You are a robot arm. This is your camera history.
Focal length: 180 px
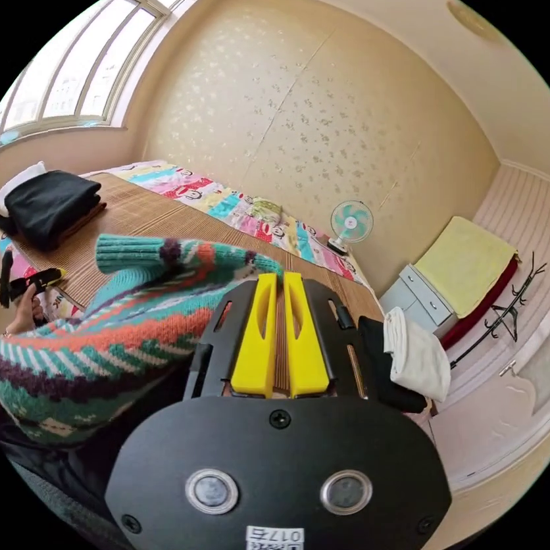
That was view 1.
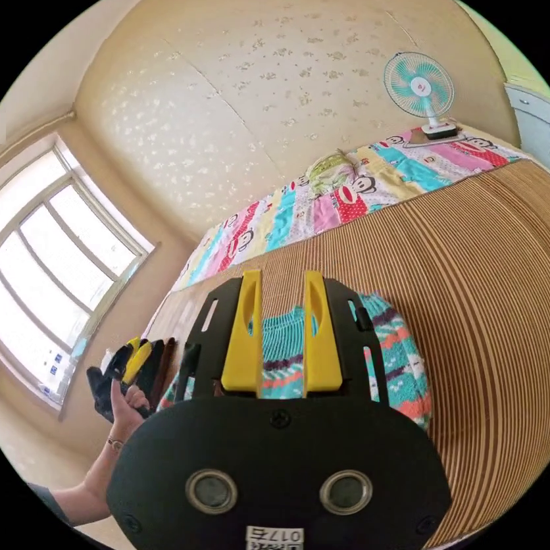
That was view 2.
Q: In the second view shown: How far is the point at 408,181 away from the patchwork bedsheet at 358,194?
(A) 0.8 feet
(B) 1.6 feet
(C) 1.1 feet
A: (A)
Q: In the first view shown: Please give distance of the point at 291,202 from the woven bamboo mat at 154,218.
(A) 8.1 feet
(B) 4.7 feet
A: (B)
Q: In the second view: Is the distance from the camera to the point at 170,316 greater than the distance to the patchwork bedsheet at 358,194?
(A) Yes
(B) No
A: (A)
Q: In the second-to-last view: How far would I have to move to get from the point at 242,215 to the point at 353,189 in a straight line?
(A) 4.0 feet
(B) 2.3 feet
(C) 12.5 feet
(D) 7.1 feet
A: (A)
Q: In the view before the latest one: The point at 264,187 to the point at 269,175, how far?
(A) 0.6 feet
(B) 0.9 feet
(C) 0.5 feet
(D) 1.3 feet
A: (C)
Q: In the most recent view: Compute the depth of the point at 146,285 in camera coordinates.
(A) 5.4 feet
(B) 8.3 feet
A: (A)
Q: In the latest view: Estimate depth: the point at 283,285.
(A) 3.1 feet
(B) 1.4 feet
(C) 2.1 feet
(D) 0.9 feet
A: (C)
